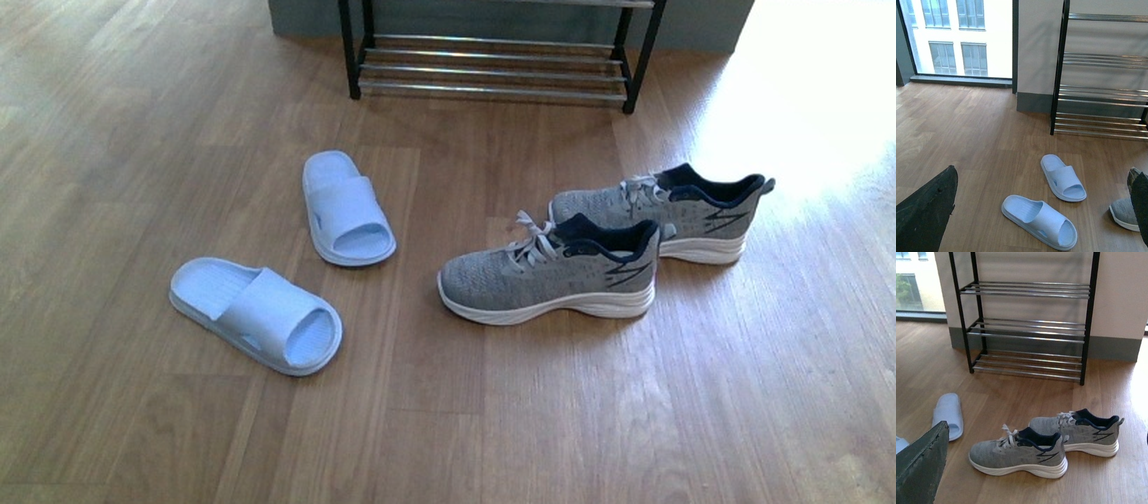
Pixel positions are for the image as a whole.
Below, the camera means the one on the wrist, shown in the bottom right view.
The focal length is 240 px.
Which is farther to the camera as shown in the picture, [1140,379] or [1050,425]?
[1140,379]

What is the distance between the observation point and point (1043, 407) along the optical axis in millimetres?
873

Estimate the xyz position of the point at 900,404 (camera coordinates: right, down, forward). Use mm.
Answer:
(-460, 99, 915)

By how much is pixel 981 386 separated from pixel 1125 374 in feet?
2.076

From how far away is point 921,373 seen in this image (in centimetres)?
108.9

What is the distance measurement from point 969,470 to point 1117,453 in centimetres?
42.8

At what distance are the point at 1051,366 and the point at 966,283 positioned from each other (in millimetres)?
543

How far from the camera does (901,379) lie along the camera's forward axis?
3.462 feet

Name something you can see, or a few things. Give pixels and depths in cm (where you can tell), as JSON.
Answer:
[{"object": "shoe rack", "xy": [1026, 306]}, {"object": "sneakers", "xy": [1018, 453], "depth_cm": 63.8}]

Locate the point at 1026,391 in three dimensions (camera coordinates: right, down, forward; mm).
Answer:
(18, 54, 951)

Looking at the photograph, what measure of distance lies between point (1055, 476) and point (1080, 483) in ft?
0.218

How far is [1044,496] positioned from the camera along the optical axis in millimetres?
600

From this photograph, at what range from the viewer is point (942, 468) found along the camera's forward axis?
94 millimetres

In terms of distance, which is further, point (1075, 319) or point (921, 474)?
point (1075, 319)

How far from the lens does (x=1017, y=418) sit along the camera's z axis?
32.67 inches

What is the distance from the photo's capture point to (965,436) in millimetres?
766

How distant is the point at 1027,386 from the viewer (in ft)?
3.210

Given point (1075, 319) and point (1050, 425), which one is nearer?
point (1050, 425)
